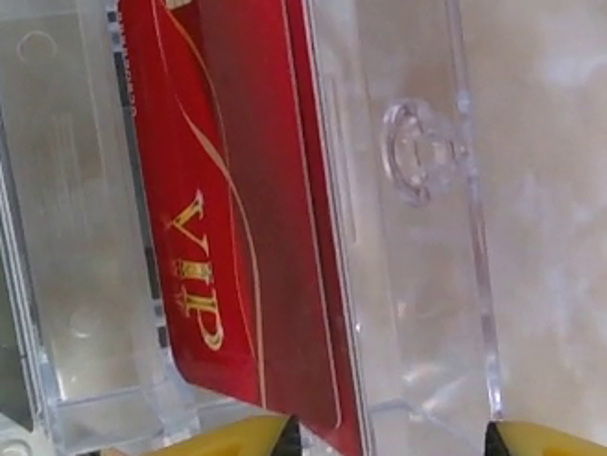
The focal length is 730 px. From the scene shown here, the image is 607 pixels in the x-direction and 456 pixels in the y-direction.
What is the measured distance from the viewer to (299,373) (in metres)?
0.115

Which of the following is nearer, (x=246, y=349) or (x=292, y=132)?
(x=292, y=132)

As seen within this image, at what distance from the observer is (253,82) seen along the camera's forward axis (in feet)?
0.359

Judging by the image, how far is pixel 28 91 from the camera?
5.31 inches

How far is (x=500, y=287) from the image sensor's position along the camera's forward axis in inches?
8.68

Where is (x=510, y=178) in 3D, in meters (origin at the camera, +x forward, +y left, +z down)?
(0.217, -0.063, -0.015)

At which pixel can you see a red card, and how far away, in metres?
(226, 128), 0.118 metres

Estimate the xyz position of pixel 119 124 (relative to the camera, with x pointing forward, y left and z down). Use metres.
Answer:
(0.142, 0.035, -0.020)

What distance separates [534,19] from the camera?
0.213 m

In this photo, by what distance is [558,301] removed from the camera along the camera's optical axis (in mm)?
226

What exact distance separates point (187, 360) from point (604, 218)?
0.481ft

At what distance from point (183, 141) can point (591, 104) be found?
0.479ft

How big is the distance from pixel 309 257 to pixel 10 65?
0.067m

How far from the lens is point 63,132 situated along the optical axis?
0.454 feet

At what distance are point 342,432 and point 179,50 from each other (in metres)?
0.067

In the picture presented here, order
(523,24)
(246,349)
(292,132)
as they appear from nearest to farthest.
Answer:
(292,132)
(246,349)
(523,24)

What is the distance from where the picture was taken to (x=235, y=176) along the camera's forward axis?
0.119 metres

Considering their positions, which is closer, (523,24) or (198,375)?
(198,375)
